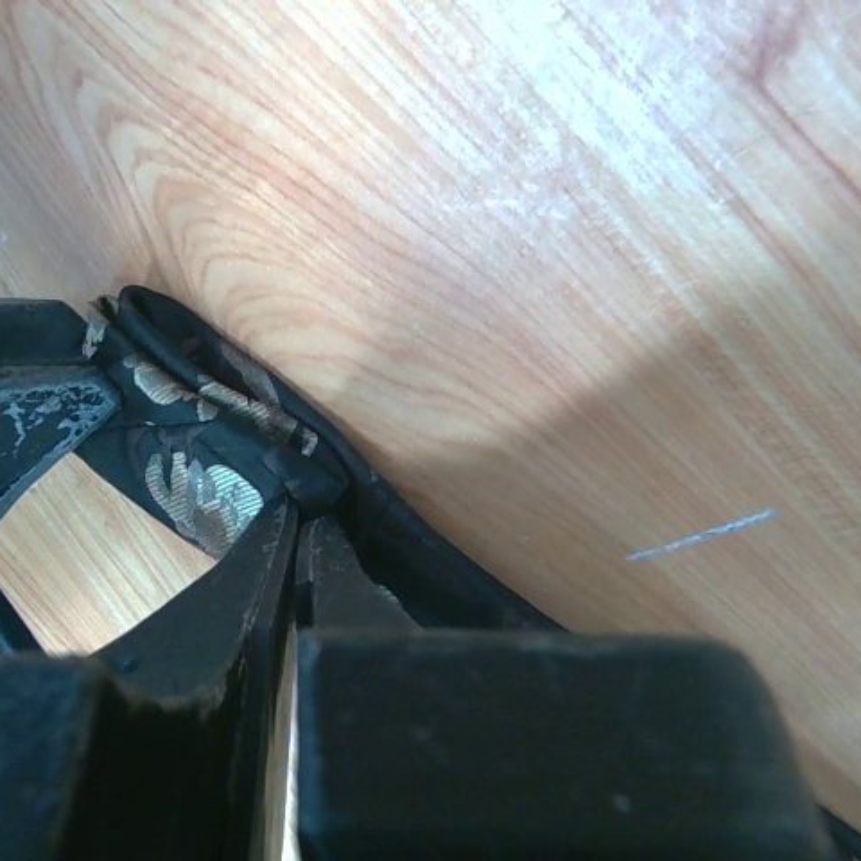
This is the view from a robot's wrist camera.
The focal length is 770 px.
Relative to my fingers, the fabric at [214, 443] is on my left.
